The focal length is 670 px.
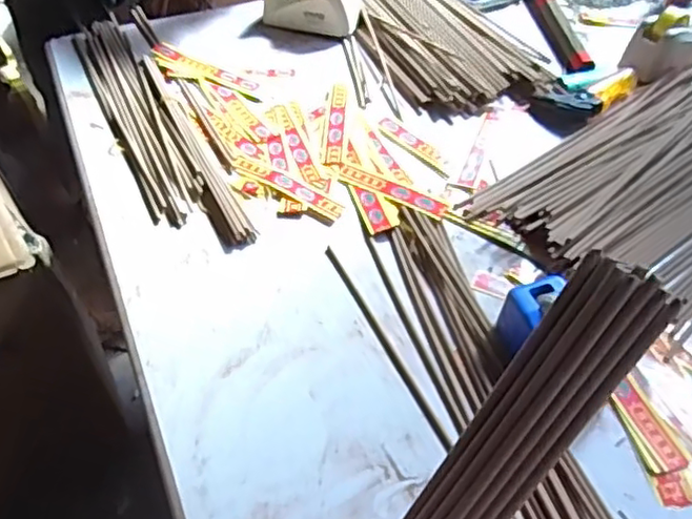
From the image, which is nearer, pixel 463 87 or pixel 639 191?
pixel 639 191

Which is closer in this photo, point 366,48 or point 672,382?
point 672,382

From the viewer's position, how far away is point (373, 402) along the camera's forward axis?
0.509 meters

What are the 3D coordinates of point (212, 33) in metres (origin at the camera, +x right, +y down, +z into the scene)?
(-0.166, -0.277, 0.867)

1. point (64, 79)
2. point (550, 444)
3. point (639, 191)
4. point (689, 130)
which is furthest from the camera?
point (64, 79)

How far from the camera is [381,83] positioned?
31.20 inches

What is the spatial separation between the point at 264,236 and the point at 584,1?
0.593 m

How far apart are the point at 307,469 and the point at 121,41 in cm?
60.2

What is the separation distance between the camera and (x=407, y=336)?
55.1cm

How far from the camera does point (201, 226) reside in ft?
2.080

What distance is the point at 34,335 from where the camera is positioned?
2.497 ft

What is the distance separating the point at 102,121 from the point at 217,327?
1.035 feet

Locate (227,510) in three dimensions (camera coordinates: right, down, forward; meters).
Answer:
(-0.082, 0.174, 0.448)

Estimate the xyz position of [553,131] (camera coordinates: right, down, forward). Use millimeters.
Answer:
(224, -135, 746)

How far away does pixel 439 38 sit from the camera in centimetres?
84.0

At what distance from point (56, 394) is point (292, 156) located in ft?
1.377

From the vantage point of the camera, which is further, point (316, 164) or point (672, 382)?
point (316, 164)

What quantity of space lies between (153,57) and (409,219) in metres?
0.387

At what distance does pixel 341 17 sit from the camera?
85.4 centimetres

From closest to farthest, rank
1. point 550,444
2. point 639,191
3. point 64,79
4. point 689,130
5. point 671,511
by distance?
point 550,444, point 671,511, point 639,191, point 689,130, point 64,79

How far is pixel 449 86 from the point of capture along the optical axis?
2.520ft

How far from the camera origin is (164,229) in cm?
63.1

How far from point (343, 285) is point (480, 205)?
16.1 centimetres
